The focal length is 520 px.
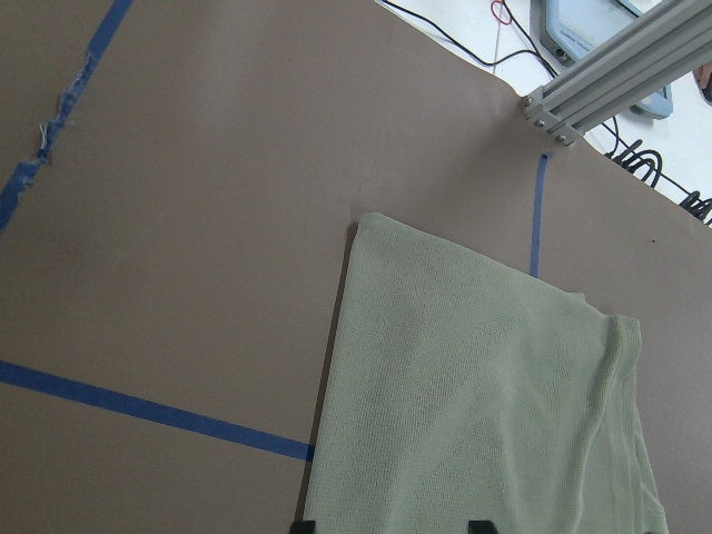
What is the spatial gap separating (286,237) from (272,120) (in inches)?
3.67

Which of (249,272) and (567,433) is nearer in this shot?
(249,272)

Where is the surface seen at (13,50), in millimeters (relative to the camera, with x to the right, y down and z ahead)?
(-208, -133, 312)

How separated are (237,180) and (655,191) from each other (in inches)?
21.11

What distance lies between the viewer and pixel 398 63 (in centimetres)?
47.7

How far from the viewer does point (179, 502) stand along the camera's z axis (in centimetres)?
28.7

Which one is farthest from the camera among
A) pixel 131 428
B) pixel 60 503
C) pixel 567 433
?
pixel 567 433

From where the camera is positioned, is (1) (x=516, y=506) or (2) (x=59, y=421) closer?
(2) (x=59, y=421)

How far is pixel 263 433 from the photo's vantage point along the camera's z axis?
12.60 inches

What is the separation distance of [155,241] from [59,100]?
104 millimetres

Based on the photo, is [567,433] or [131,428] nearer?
[131,428]

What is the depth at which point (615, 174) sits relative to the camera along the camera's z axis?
0.61 metres

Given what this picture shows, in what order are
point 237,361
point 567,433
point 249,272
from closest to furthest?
point 237,361, point 249,272, point 567,433

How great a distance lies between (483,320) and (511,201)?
13.2 centimetres

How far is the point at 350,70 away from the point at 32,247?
284 millimetres

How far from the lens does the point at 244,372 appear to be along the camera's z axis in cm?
32.5

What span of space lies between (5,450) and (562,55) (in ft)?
2.80

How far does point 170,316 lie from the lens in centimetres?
31.3

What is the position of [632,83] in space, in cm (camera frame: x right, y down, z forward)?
(25.3, -17.0, 47.2)

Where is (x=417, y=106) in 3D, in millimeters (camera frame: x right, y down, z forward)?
(56, -150, 472)

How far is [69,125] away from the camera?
31.6 cm

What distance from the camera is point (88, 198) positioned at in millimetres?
309

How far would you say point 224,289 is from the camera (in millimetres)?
334
